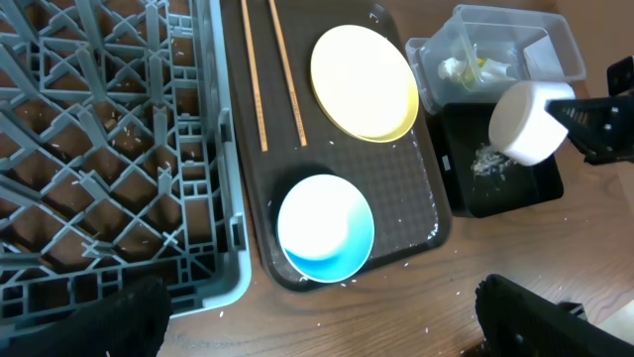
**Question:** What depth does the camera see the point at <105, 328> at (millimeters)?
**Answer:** The depth is 72 millimeters.

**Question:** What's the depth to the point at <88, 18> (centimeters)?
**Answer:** The point at <88, 18> sits about 30.9 centimeters away.

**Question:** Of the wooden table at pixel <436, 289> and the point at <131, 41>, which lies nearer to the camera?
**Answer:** The point at <131, 41> sits closer.

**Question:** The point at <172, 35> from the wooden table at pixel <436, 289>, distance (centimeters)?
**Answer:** About 48.5 centimeters apart.

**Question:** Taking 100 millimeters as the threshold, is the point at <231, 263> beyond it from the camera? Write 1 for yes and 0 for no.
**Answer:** 1

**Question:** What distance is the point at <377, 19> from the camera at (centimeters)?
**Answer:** Estimated at 53.3 centimeters.

